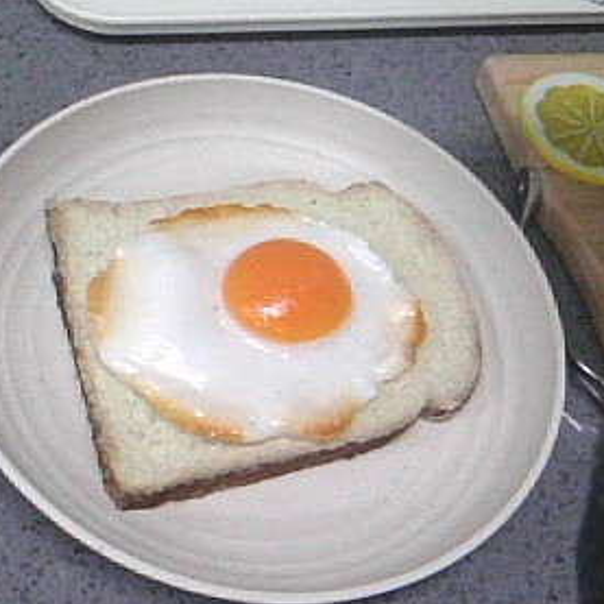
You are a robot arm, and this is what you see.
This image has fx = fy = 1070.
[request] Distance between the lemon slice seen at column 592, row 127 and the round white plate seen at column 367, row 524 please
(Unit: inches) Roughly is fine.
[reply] 8 inches
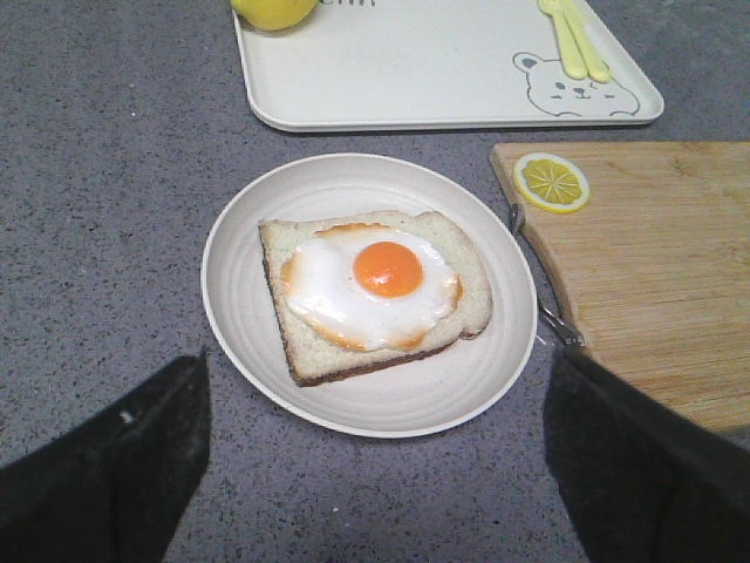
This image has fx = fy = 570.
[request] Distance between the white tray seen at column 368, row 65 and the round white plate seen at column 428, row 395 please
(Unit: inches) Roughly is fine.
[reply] 12 inches
